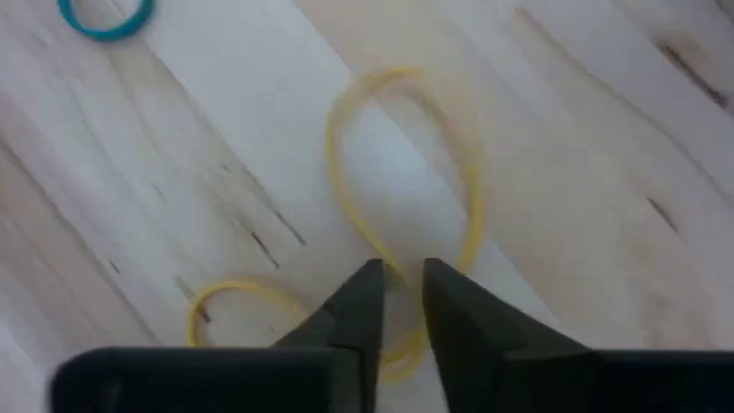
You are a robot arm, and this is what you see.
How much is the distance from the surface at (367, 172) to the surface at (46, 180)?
9.9 cm
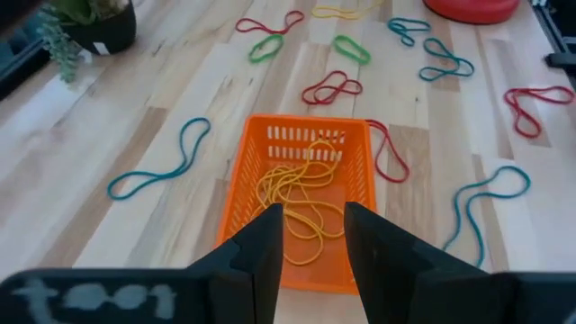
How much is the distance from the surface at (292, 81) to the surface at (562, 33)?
43.1 cm
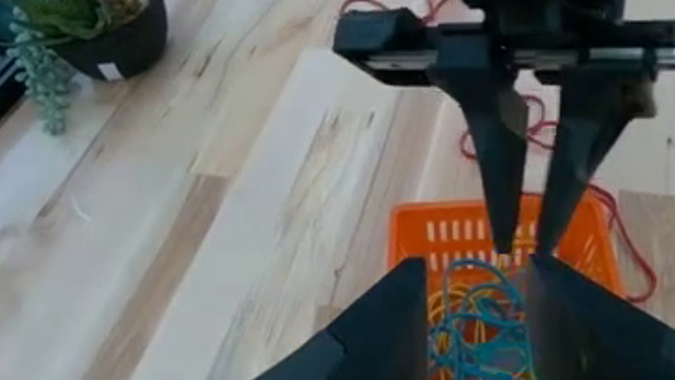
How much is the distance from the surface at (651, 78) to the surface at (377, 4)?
36.7 cm
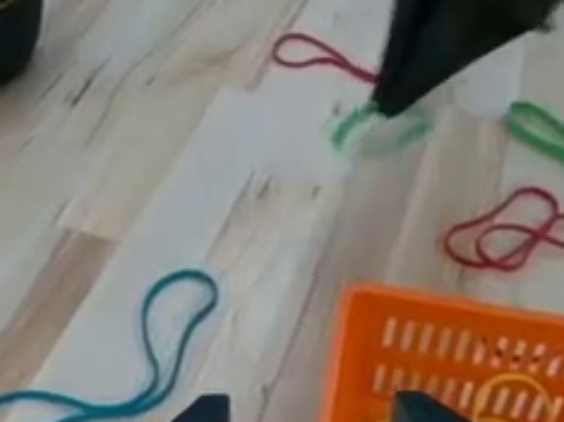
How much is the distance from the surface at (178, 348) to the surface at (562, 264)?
19.6 cm
